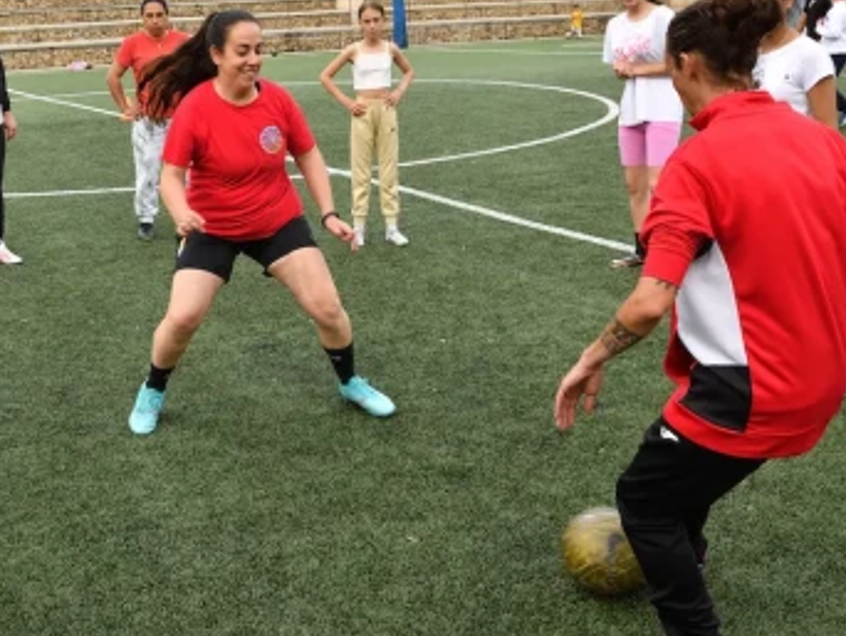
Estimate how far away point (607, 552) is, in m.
4.12
